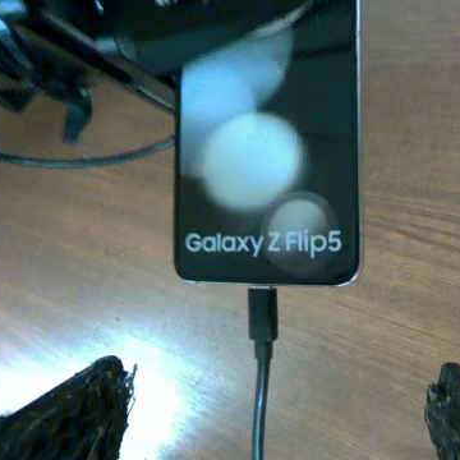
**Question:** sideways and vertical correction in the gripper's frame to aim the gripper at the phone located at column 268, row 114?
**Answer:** left 0.6 centimeters / up 4.7 centimeters

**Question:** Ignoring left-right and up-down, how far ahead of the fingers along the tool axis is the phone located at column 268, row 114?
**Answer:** 7.8 centimeters

